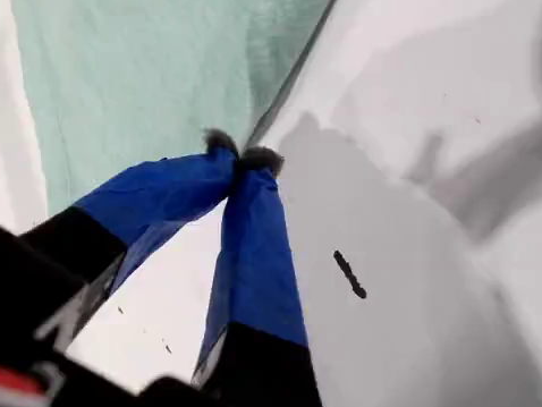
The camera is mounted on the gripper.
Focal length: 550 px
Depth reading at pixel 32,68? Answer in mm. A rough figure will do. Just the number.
361
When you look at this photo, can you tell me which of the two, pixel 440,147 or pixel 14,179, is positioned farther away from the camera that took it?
pixel 14,179
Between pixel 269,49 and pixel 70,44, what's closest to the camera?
pixel 269,49
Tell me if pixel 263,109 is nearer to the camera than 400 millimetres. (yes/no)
yes
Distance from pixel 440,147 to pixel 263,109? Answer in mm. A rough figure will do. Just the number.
78
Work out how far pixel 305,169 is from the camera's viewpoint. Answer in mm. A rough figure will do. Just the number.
236
